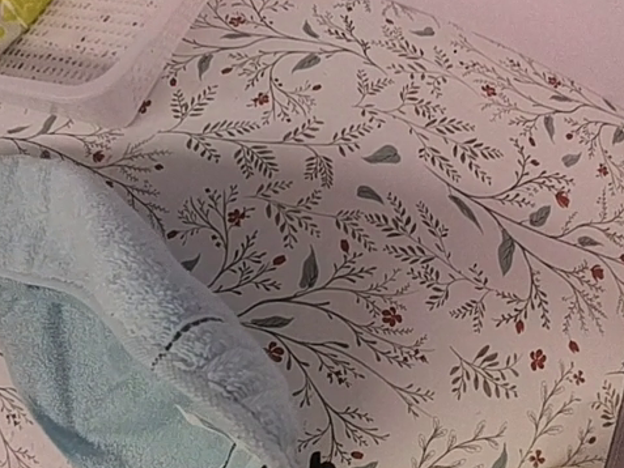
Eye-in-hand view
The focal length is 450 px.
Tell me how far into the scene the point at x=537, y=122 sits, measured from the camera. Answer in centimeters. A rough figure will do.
40 centimeters
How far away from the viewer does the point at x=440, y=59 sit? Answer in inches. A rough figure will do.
16 inches
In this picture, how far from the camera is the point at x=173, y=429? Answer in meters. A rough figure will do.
0.26 meters
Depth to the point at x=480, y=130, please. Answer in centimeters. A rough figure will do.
38 centimeters
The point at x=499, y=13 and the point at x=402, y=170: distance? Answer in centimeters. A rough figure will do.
22 centimeters
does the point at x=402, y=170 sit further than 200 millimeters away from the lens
yep
